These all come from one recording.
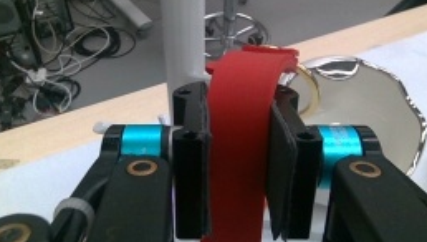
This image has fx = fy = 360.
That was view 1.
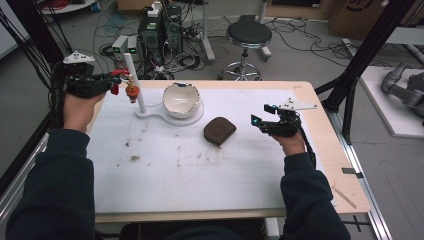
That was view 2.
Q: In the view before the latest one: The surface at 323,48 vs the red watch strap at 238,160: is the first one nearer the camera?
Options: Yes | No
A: No
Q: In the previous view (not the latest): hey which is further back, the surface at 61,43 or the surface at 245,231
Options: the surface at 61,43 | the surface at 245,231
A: the surface at 61,43
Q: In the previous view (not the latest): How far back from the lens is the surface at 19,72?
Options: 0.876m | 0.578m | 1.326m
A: 1.326m
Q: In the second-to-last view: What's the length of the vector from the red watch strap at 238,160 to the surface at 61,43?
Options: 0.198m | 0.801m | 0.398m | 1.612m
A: 1.612m
